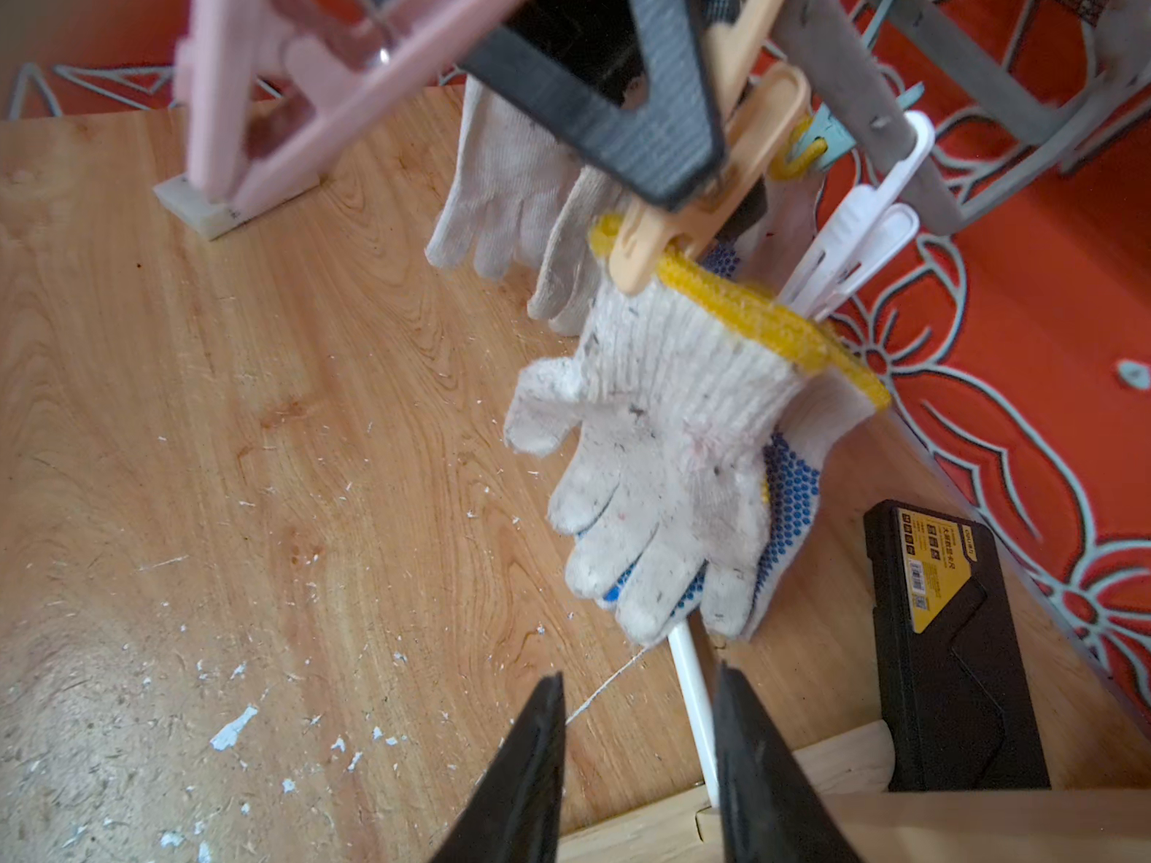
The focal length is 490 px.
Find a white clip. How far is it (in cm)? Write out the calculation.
Pixel: (871, 225)
Edge pixels: (842, 200), (904, 246)
Span in pixels = sqrt((904 - 842)^2 + (246 - 200)^2) = 77 px
Actual span: about 2.4 cm
Depth = focal length * actual span / span in pixels = 490 * 2.4 / 77 = 15.3 cm
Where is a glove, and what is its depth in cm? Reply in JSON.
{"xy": [686, 370], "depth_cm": 11.8}
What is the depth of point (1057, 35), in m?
0.291
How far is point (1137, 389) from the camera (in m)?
0.309
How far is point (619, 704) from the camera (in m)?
0.276
